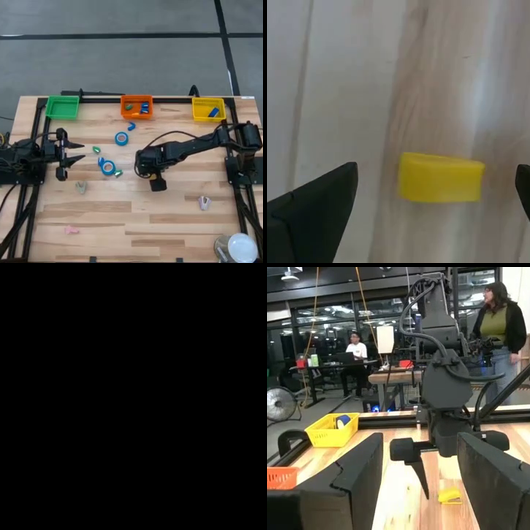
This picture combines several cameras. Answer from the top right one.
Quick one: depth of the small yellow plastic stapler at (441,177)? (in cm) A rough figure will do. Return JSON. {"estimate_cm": 10}
